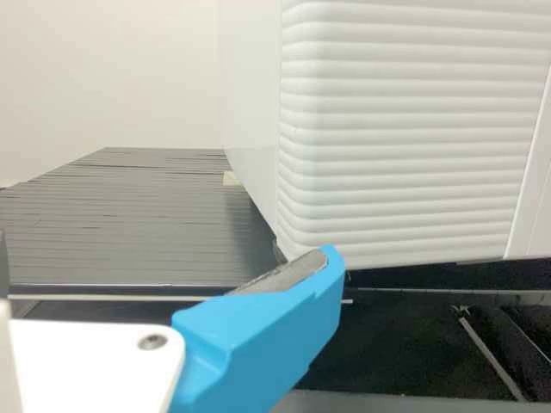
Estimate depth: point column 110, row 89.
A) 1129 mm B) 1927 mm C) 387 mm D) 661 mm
D
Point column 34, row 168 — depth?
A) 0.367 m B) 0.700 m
B
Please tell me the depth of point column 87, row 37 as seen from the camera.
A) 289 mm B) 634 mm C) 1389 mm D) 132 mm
B
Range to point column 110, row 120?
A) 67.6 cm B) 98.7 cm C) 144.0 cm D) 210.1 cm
A
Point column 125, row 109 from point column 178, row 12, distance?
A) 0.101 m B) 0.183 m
B
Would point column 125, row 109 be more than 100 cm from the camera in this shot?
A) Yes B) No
B
